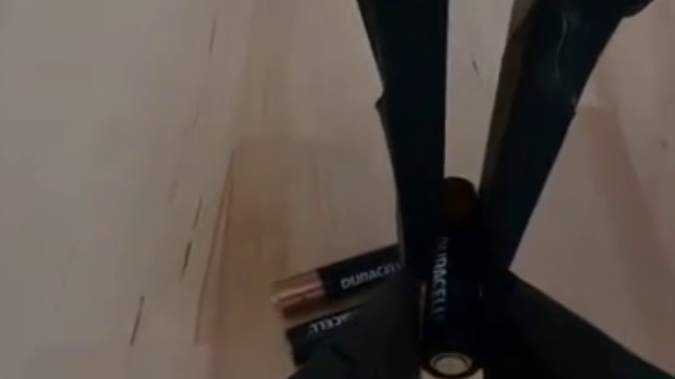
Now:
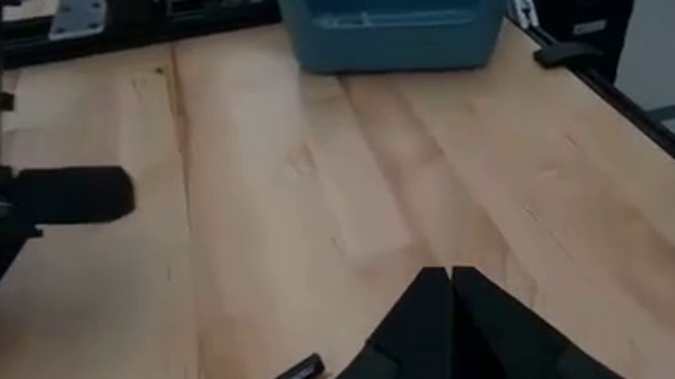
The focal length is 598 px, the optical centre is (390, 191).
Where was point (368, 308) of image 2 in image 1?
hidden
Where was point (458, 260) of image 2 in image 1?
[662, 154]
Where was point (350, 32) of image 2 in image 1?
out of view
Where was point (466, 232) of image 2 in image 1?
out of view
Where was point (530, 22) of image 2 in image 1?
out of view
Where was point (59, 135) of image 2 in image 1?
out of view
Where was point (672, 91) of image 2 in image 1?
out of view
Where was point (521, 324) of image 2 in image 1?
on the gripper
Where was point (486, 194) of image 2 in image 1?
out of view
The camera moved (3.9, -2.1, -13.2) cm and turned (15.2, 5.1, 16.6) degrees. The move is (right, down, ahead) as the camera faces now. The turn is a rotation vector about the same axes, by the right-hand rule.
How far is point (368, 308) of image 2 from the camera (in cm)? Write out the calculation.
In image 1: hidden, so can't triangulate
Estimated depth ≈ 32.9 cm
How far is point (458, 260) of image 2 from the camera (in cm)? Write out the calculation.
In image 1: (662, 154)
Lens distortion: small
Corrected for the turn = (662, 154) rotated by (-15.2, -5.1, -16.6) degrees = (603, 244)
Parallax in x = 603 - 458 = 145 px
Pixels from centre = 603 - 390 = 213 px
Depth = (focal length × move right - pixels from centre × move ahead) / parallax = (598 × 3.9 - 213 × (-13.2)) / 145 = (2332.2 - (-2811.6)) / 145 = 5143.8 / 145 = 35.5 cm
